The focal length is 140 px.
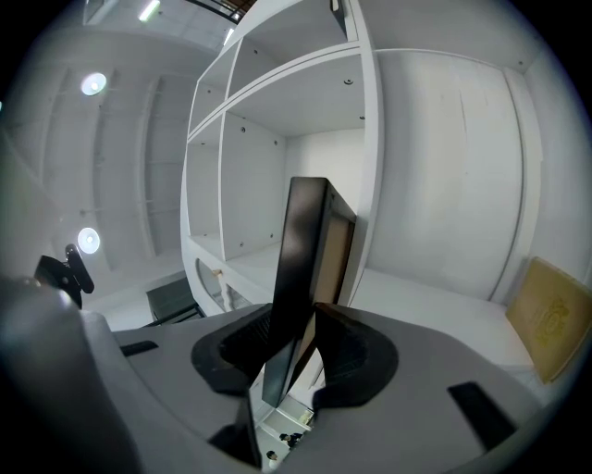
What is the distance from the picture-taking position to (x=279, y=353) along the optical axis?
82mm

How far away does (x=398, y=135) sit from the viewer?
0.259m

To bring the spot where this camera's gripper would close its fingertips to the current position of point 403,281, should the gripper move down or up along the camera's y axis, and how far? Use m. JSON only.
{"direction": "down", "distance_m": 0.070}

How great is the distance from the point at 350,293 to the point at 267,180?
0.383 meters

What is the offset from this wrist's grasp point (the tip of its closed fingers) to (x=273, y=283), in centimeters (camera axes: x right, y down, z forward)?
(-3.9, 4.7, 17.1)

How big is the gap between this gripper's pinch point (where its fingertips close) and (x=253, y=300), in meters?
0.216

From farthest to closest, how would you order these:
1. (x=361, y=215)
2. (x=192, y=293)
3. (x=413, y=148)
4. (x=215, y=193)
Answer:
(x=192, y=293), (x=215, y=193), (x=413, y=148), (x=361, y=215)

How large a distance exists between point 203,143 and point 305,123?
41.7 cm

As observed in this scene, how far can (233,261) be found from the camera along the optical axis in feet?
1.157

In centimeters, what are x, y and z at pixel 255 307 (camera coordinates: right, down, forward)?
(-2.8, 5.2, 9.1)

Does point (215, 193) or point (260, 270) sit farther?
point (215, 193)

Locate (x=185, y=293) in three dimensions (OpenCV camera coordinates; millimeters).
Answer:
(-2549, 1365, 2602)

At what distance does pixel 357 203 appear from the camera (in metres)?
0.357

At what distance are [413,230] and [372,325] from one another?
34.6 cm

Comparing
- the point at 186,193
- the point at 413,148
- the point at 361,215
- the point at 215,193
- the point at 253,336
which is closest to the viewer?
the point at 253,336

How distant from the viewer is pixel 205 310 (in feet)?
5.787

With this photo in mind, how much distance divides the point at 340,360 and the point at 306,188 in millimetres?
108

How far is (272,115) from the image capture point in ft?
0.922

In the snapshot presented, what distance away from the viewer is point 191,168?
453mm

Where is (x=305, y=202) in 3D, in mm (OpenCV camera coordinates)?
(6, -19, 78)

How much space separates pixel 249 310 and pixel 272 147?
451 mm

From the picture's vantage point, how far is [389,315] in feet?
0.648

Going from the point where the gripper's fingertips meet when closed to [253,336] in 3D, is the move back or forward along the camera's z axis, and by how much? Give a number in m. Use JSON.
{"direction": "back", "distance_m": 0.034}

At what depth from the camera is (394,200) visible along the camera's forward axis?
304 millimetres

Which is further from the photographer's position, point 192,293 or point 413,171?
point 192,293

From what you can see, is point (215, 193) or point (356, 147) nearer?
point (356, 147)

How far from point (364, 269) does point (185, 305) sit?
357.5cm
